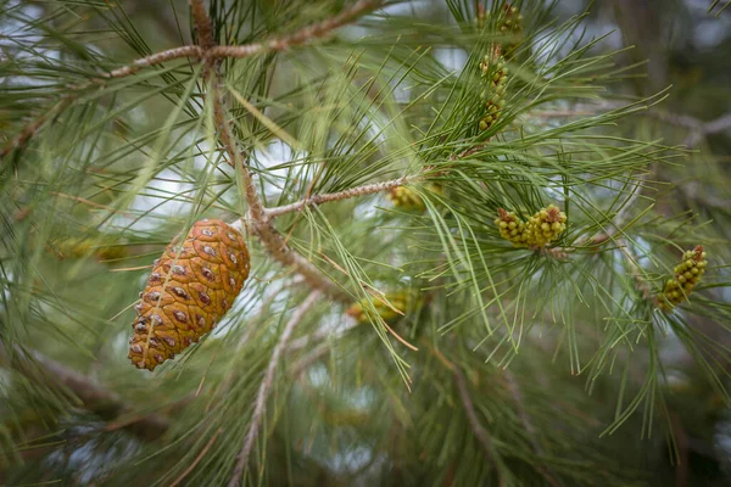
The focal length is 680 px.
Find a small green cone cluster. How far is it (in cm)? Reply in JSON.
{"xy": [492, 88], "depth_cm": 32.8}
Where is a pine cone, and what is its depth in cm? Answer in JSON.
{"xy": [188, 292], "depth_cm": 31.5}
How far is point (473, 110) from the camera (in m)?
0.321
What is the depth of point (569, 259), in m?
0.359
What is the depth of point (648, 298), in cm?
36.8
